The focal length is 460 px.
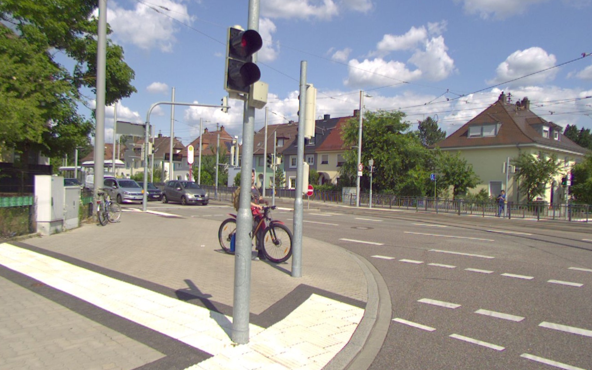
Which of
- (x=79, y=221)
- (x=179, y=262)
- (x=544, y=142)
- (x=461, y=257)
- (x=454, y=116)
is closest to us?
(x=179, y=262)

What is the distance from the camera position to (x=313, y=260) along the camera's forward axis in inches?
362

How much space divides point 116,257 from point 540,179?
40.4m

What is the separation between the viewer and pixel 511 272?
8.80m

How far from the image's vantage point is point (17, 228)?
32.1ft

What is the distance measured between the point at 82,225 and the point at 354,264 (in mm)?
7915

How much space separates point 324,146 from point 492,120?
20359 millimetres

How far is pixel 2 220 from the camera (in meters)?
9.79

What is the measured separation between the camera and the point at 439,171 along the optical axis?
165 feet

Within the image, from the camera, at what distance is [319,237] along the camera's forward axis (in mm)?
13764

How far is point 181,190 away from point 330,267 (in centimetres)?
2172

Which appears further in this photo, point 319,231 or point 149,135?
point 149,135

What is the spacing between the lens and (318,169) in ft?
199

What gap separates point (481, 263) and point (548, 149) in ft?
134

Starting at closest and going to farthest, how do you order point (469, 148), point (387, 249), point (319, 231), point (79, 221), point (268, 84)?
1. point (268, 84)
2. point (387, 249)
3. point (79, 221)
4. point (319, 231)
5. point (469, 148)

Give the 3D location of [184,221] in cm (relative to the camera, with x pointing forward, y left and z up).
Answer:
(1617, 406, -126)

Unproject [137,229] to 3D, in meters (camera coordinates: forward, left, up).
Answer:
(12.52, 4.49, -1.20)

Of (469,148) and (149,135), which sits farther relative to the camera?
(469,148)

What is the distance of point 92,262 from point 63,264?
21.0 inches

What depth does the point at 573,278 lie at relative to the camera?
323 inches

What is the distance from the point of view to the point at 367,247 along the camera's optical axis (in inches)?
460

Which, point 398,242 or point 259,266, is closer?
point 259,266

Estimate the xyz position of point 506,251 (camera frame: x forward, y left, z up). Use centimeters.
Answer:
(1154, -506, -155)
